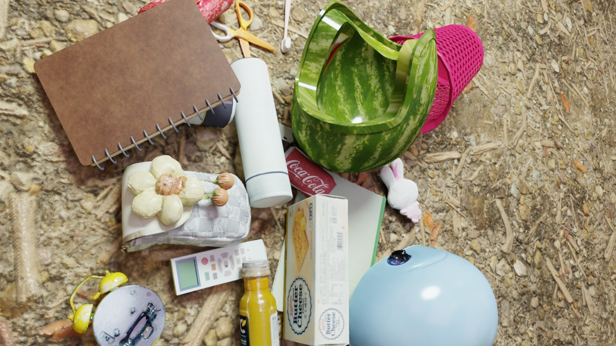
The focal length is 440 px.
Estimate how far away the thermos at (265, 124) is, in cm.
67.9
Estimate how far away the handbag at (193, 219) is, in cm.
58.8
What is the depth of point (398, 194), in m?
0.818
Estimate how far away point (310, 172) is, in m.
0.689
